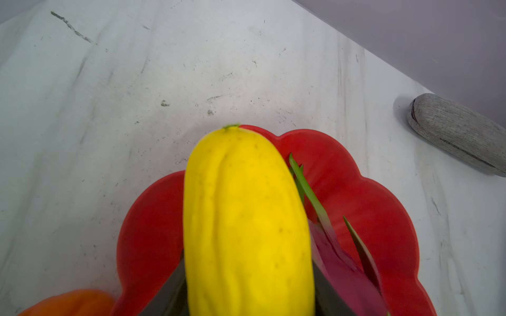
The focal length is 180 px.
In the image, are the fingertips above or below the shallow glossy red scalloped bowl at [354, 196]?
below
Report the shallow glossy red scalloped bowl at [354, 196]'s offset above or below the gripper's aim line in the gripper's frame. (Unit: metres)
0.027 down
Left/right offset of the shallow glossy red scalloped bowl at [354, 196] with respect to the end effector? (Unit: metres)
0.106 to the right
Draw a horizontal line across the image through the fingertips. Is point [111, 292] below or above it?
below
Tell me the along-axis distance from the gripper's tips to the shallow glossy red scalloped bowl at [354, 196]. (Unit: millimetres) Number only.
79
